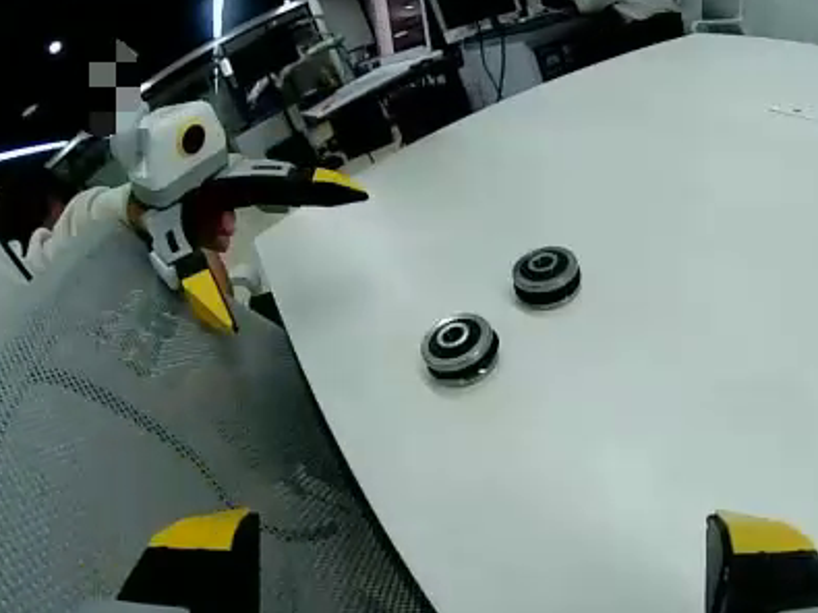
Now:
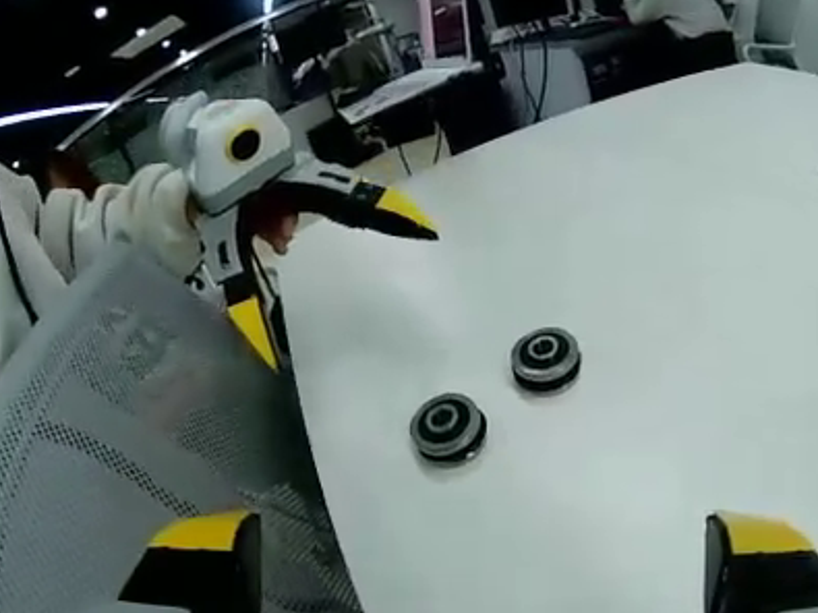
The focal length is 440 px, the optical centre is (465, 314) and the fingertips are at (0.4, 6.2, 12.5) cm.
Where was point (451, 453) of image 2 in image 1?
[464, 368]
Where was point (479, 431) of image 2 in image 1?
[491, 346]
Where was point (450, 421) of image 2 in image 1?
[461, 337]
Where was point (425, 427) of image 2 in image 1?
[436, 345]
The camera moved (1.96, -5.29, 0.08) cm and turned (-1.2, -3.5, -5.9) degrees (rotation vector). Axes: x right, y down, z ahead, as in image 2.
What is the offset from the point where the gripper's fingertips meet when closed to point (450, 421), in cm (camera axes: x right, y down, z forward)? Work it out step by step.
Match in image 1: (461, 337)
Lens distortion: small
Corrected for the turn = (461, 337) rotated by (1.2, 3.5, 5.9) degrees = (486, 329)
Shift in y = 329 - 421 = -92 px
Pixels from centre = 329 - 314 = 15 px
Depth = (focal length × move down - pixels from centre × move ahead) / shift = (440 × (-5.29) - 15 × 0.08) / (-92) = (-2327.6 - 1.2) / (-92) = -2328.8 / (-92) = 25.3 cm
Right of the camera ≈ -0.9 cm
Down from the camera ≈ 6.3 cm
From the fingertips = (right, down, depth) - fingertips = (-0.9, 6.3, 25.3) - (0.4, 6.2, 12.5) = (-1.3, 0.1, 12.8) cm
Would the fingertips close on that exact spot? no
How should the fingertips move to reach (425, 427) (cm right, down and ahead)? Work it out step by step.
Match in image 1: (436, 345)
Lens distortion: small
Corrected for the turn = (436, 345) rotated by (1.2, 3.5, 5.9) degrees = (460, 334)
Shift in y = 334 - 427 = -93 px
Pixels from centre = 334 - 314 = 20 px
Depth = (focal length × move down - pixels from centre × move ahead) / shift = (440 × (-5.29) - 20 × 0.08) / (-93) = (-2327.6 - 1.6) / (-93) = -2329.2 / (-93) = 25.0 cm
Right of the camera ≈ -2.3 cm
Down from the camera ≈ 6.7 cm
From the fingertips = (right, down, depth) - fingertips = (-2.3, 6.7, 25.0) - (0.4, 6.2, 12.5) = (-2.7, 0.5, 12.5) cm
Would the fingertips close on that exact spot? no
